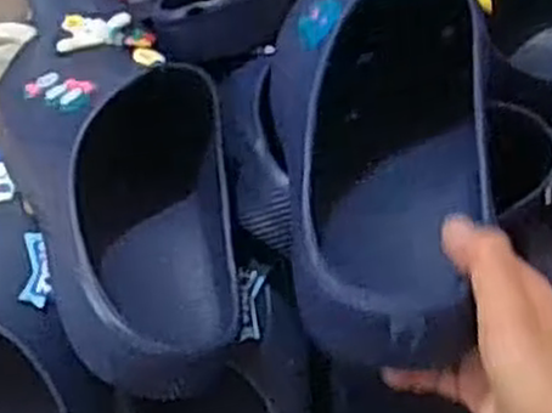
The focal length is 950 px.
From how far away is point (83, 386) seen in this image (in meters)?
0.528

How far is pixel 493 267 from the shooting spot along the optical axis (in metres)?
0.396

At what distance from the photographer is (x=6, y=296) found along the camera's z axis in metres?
0.543

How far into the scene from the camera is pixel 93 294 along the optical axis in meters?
0.491

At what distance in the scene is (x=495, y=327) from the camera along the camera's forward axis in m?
0.394

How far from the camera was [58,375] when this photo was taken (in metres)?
0.516

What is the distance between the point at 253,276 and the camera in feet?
1.914

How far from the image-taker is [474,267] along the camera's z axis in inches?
15.75

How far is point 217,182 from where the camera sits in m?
0.563
